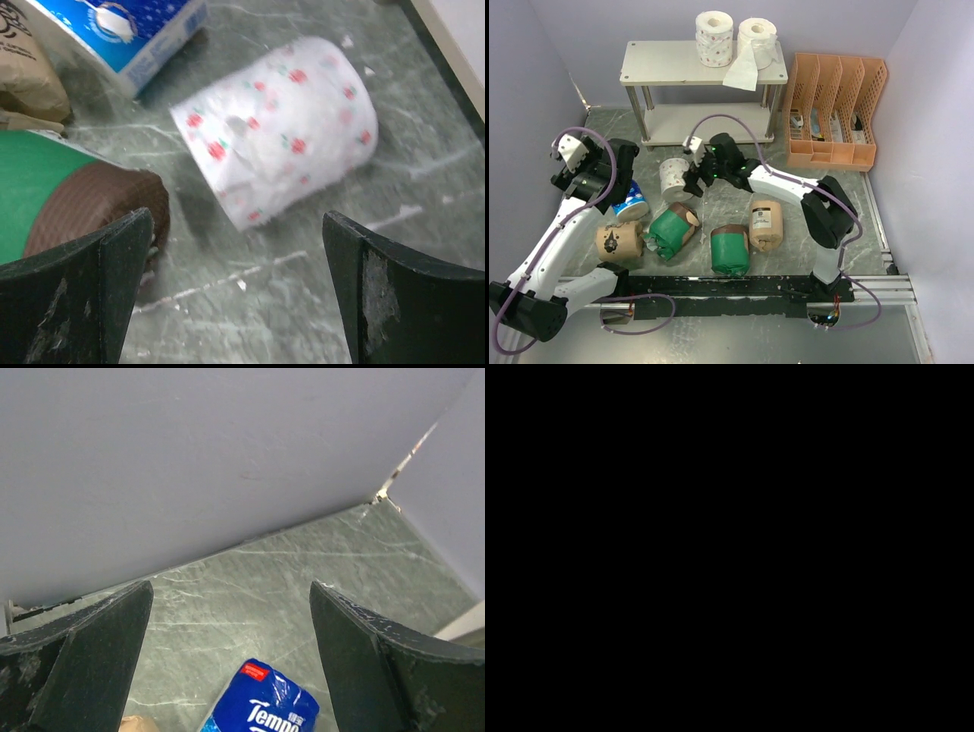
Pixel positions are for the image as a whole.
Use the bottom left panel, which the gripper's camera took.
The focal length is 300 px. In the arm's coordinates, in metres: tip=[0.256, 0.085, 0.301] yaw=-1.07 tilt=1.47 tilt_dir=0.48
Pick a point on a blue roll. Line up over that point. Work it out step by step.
Blue roll: pixel (261, 709)
Going straight down, the gripper lands at: (200, 689)
Offset right in the image ≈ 0.055 m
Offset up in the image ≈ -0.032 m
Image right, in the arm's axes = (cos(yaw), sin(yaw)) = (cos(-1.07), sin(-1.07)) = (0.480, -0.877)
Image up, in the arm's axes = (-sin(yaw), cos(yaw)) = (0.877, 0.480)
Move = offset right * image right + offset up * image up = 0.055 * (0.480, -0.877) + (-0.032) * (0.877, 0.480) = (-0.002, -0.064) m
New position = tip + move = (0.256, 0.085) + (-0.002, -0.064) = (0.254, 0.021) m
Distance to move = sqrt((-0.002)^2 + (-0.064)^2) = 0.064 m
Lined up to begin with (within 0.02 m)? 0.064 >= 0.02, so no
